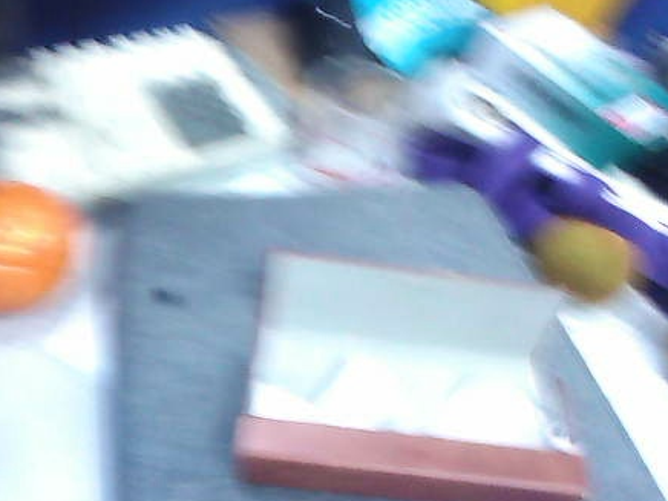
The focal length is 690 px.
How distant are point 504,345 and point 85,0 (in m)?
0.42

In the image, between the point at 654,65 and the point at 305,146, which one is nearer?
the point at 305,146

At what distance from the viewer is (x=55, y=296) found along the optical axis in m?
0.41

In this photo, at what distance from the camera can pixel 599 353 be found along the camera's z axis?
47.4 centimetres

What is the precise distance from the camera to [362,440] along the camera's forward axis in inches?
12.64

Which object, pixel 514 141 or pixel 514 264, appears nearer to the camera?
pixel 514 264

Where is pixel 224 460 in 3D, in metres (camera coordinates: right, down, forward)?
(-0.053, 0.102, 0.339)

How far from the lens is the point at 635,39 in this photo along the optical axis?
31.23 inches

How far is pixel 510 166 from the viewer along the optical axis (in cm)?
52.5

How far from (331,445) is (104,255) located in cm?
21.1

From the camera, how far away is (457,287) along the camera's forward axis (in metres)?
0.37

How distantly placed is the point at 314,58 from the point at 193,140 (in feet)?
0.51

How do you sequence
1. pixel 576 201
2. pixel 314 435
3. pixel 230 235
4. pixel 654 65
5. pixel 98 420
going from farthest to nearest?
pixel 654 65
pixel 576 201
pixel 230 235
pixel 98 420
pixel 314 435

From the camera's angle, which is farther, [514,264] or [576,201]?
[576,201]

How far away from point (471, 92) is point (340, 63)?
0.378 feet

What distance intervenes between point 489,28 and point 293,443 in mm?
382

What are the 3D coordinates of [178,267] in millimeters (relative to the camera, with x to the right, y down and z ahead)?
(-93, 10, 413)

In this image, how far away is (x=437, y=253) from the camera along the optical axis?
46.2 cm

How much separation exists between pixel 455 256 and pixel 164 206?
19.4cm

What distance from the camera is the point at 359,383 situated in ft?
1.20

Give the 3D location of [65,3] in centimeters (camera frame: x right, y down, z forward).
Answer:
(-21.4, -19.7, 54.6)

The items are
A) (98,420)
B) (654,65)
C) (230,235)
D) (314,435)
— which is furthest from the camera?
(654,65)

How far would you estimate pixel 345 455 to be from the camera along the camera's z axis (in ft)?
1.03
